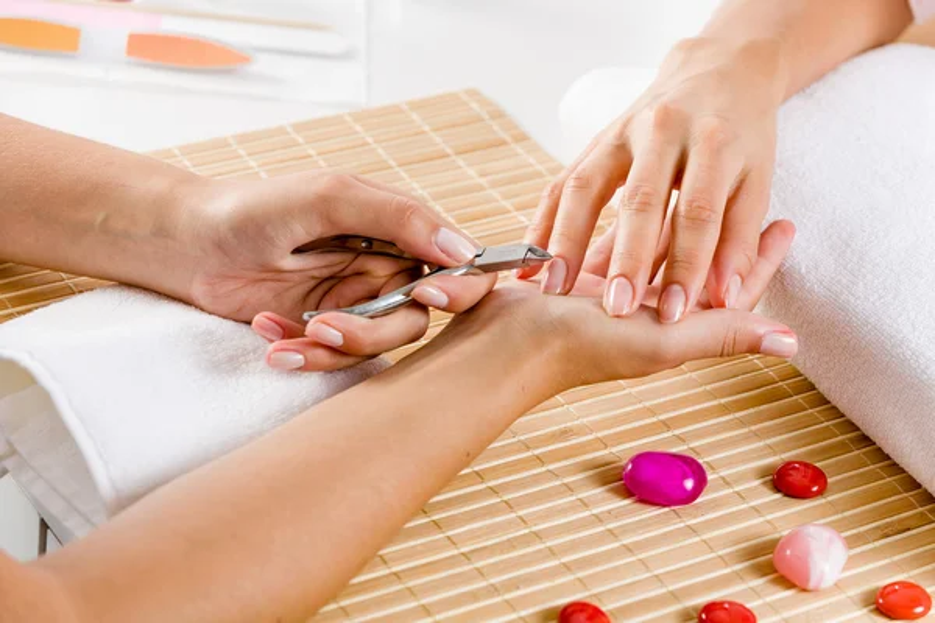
[request] I'm trying to tell which is farther from the camera, the spot at pixel (488, 161) or the decorative stone seen at (664, 478). Reply in plain English.
[reply] The spot at pixel (488, 161) lies farther out.
[request] Find the distance between the metal nail tool and the camera. Reply in plain English.
[reply] Somewhere near 30.3 inches.
[request] How far from the camera would you say the white and pink stone seen at (811, 556) is? Reply in plain English.
[reply] About 28.4 inches from the camera.
[request] What depth does the camera see the spot at pixel (42, 441) at? Reply in plain English.
[reply] 29.5 inches or so.
